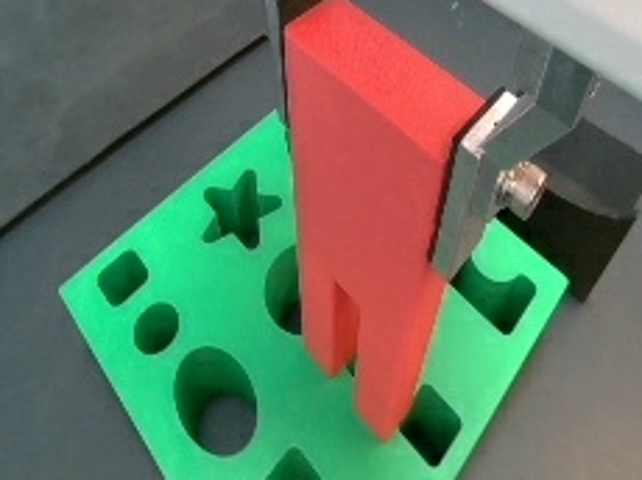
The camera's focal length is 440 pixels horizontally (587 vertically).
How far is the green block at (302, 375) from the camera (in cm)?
25.1
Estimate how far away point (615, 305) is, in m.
0.32
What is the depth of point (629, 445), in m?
0.28
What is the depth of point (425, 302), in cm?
14.9
